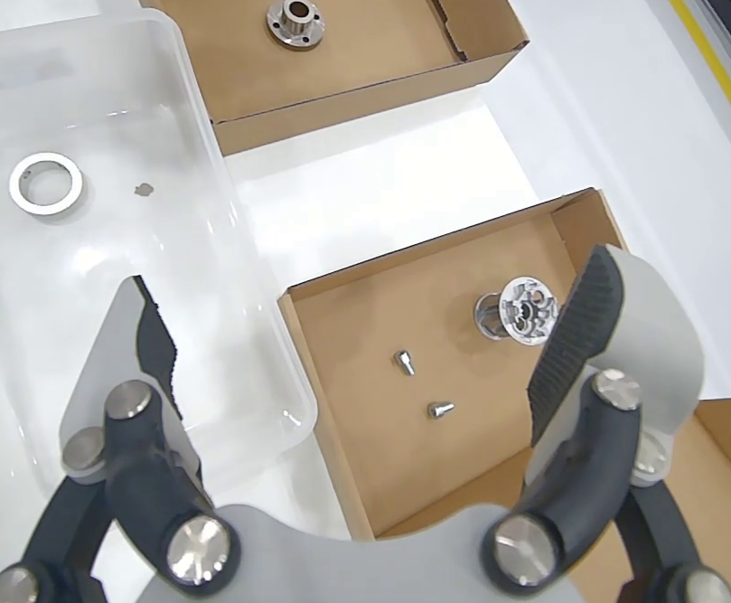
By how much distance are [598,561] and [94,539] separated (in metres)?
0.36

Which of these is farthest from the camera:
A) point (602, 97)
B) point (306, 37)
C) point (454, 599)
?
point (602, 97)

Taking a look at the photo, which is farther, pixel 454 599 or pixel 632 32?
pixel 632 32

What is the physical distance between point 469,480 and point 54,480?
312mm

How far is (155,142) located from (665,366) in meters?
0.38

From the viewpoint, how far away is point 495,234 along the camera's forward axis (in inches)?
17.04

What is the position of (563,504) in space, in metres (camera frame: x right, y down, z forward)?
(0.028, 0.030, 0.067)

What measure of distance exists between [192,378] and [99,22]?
25.6 cm

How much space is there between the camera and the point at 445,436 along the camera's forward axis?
1.303 ft

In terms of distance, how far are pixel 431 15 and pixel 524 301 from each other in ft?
1.08

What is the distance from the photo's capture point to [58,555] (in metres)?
0.08

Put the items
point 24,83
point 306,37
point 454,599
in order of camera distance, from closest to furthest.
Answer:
point 454,599 < point 24,83 < point 306,37

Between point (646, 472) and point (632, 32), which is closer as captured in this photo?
point (646, 472)

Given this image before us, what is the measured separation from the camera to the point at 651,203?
1331 mm

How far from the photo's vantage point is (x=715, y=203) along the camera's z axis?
1.42 m

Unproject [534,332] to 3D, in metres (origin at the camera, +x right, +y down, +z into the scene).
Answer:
(0.139, 0.029, 0.371)

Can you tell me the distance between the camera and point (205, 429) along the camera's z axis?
0.34 metres

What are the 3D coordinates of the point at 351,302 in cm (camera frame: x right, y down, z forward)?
(-1.6, 0.4, 38.4)

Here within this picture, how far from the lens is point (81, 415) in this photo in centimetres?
8.6

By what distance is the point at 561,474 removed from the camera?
7.2 centimetres

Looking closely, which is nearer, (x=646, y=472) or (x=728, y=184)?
(x=646, y=472)

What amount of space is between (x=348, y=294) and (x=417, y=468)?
0.15m

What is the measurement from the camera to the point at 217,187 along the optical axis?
27.9cm
